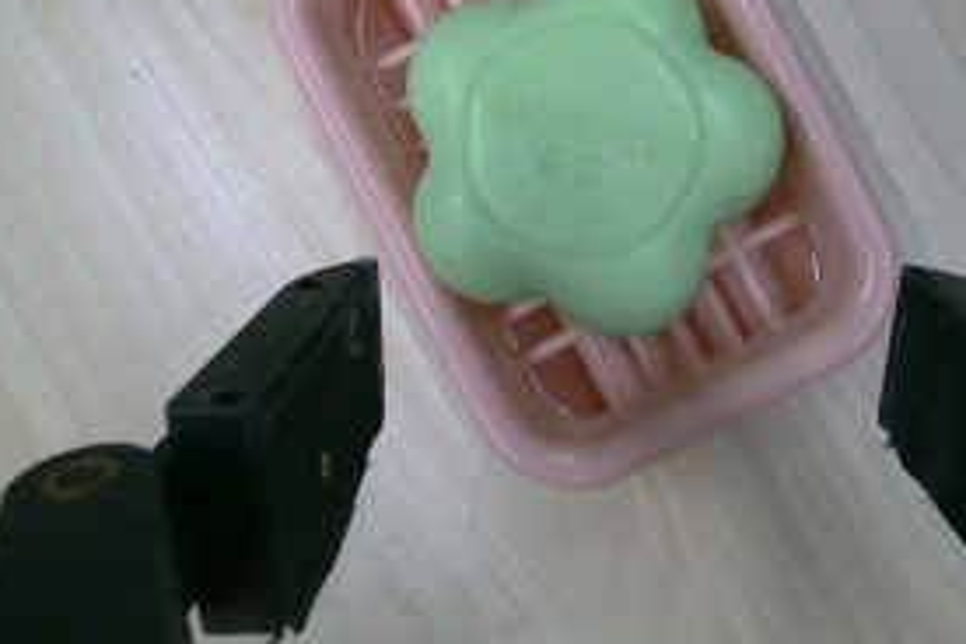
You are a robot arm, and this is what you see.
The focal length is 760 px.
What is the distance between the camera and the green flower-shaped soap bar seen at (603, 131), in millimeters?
121
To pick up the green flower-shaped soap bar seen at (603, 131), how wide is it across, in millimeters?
62
